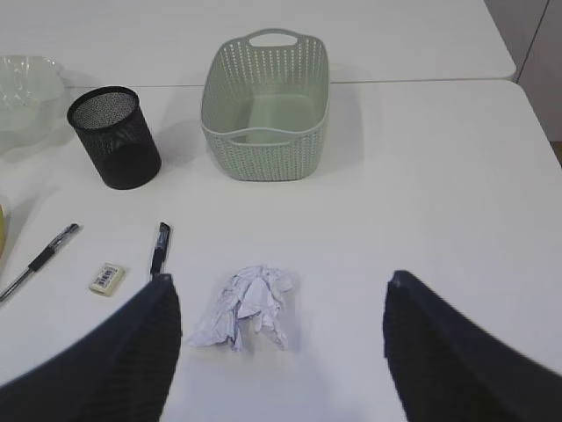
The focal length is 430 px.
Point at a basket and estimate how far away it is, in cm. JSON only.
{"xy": [266, 94], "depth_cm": 65.7}
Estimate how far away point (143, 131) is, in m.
0.53
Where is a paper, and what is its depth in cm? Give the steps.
Position in the image: (252, 294)
Endpoints: (237, 350), (242, 270)
Size in pixels = sqrt((242 - 237)^2 + (350 - 270)^2) = 80 px
Real size ≈ 7.5 cm
Distance from the camera = focal length * real size / size in pixels = 430 * 7.5 / 80 = 40.3 cm
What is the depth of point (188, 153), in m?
0.60
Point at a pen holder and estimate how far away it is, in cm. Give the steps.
Position in the image: (119, 129)
Endpoints: (94, 90), (141, 185)
Size in pixels = sqrt((141 - 94)^2 + (185 - 90)^2) = 106 px
Real size ≈ 12.8 cm
Distance from the camera = focal length * real size / size in pixels = 430 * 12.8 / 106 = 51.9 cm
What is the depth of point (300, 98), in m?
0.65
